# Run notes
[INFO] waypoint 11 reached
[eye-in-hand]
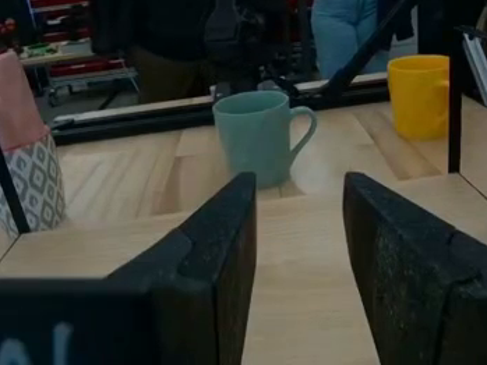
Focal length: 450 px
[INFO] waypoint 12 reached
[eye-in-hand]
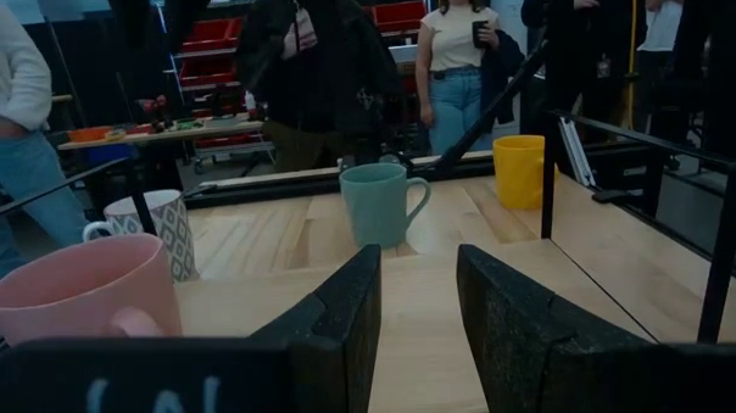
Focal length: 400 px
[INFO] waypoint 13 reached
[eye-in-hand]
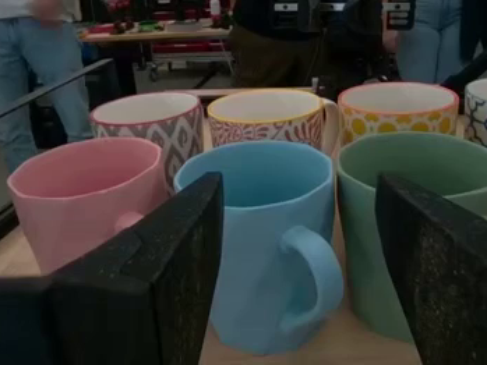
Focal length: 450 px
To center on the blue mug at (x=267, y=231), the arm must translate left.
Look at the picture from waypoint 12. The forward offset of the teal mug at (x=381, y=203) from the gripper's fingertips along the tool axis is 38.3 centimeters.
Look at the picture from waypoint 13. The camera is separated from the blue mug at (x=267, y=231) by 21.9 centimeters.
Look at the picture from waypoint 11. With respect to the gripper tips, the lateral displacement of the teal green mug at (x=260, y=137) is 2.0 centimeters to the left.
